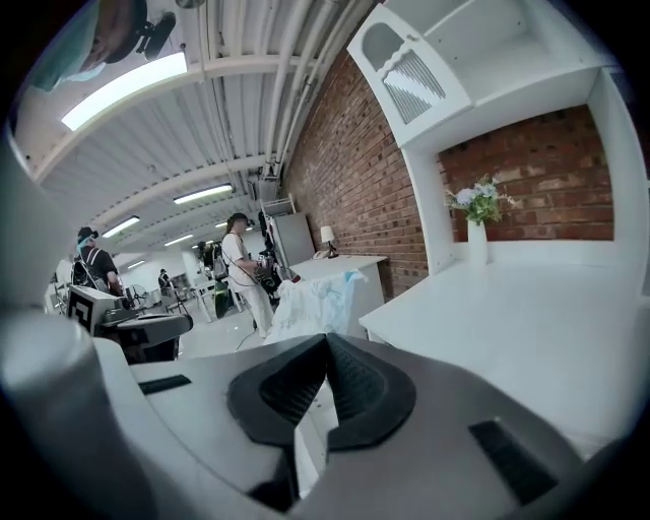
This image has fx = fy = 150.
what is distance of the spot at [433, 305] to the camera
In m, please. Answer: About 0.37 m
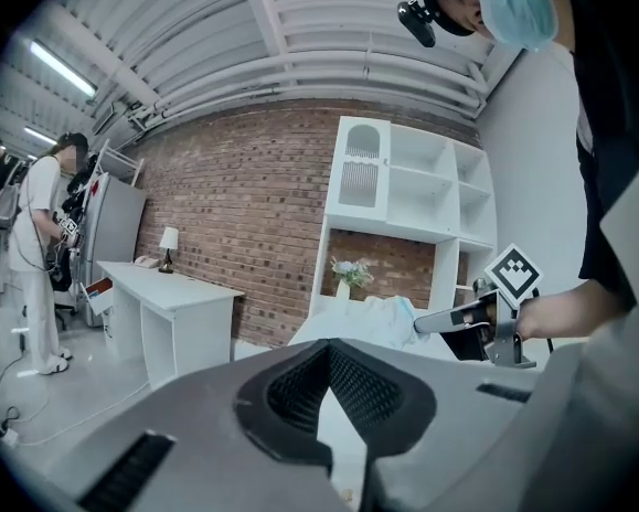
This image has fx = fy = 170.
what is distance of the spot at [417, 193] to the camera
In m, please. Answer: About 0.98 m
